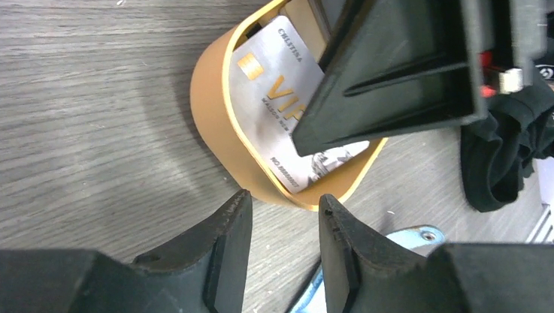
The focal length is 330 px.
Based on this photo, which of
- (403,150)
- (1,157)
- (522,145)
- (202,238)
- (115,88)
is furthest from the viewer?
(522,145)

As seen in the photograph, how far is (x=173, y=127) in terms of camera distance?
16.1cm

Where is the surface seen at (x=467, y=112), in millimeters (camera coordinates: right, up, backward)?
(78, 18, -128)

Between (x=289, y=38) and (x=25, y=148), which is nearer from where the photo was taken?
(x=25, y=148)

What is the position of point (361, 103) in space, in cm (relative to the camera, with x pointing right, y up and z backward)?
(3.7, 2.3, -14.1)

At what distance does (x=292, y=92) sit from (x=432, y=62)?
6.7cm

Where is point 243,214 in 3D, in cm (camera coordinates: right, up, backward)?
(-1.2, -2.1, -12.0)

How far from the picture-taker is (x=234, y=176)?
165mm

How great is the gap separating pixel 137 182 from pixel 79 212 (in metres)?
0.025

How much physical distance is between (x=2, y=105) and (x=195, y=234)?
9.3cm

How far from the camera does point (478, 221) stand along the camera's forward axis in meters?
0.380

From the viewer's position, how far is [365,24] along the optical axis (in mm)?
123

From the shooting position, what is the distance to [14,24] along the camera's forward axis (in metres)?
0.126

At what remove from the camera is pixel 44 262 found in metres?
0.034

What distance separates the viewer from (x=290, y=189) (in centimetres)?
18.1

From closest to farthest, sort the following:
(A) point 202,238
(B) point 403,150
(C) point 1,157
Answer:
(A) point 202,238, (C) point 1,157, (B) point 403,150

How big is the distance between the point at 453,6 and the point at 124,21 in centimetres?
13.7

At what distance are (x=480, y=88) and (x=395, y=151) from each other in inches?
6.28

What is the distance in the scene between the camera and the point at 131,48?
15.1cm

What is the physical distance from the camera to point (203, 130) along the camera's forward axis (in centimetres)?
15.4

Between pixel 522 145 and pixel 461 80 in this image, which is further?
pixel 522 145

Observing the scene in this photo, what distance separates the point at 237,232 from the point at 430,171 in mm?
264

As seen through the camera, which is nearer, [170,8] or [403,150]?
[170,8]
